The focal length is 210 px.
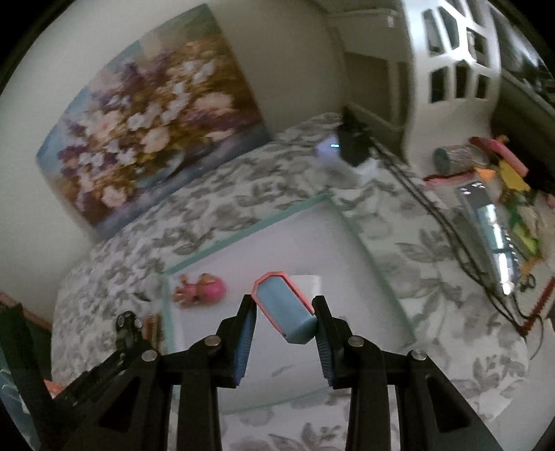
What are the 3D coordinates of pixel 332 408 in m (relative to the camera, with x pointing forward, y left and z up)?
(0.178, -0.056, -0.181)

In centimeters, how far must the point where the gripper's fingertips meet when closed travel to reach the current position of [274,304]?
2.6

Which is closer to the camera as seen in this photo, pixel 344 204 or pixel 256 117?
pixel 344 204

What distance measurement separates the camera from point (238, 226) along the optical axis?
0.353 metres

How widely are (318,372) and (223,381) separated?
0.181m

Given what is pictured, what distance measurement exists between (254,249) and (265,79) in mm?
410

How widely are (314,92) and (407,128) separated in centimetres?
29.3

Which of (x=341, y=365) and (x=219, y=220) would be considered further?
(x=219, y=220)

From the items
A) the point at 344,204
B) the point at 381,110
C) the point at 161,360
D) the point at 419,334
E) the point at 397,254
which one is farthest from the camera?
the point at 381,110

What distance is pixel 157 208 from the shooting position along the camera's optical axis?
477 mm

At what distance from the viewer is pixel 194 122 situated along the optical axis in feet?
1.266

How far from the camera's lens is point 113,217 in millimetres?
469

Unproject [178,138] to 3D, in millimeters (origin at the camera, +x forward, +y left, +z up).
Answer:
(400, 233, 239)

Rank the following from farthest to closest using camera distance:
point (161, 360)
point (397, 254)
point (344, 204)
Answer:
point (344, 204), point (397, 254), point (161, 360)

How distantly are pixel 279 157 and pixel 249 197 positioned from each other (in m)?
0.117

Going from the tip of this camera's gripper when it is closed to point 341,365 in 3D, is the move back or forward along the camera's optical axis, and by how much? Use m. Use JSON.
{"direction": "back", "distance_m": 0.063}

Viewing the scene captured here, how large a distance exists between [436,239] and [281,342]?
9.76 inches

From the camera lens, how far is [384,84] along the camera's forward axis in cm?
31.3

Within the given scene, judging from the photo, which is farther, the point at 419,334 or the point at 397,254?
the point at 397,254

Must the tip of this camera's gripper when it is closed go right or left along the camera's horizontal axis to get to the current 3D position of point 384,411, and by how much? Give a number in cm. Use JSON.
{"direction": "right", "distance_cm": 2.8}

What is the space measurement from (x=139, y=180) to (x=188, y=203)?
16.6cm

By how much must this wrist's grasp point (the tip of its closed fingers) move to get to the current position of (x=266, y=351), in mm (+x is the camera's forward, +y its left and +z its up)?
(105, 18, -92)

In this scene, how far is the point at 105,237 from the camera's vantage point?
0.500 meters

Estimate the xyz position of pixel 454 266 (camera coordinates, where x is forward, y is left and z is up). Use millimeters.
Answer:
(212, -228, -30)

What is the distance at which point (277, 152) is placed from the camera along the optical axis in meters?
0.433

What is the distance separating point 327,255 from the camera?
275mm

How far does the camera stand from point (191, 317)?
0.287 meters
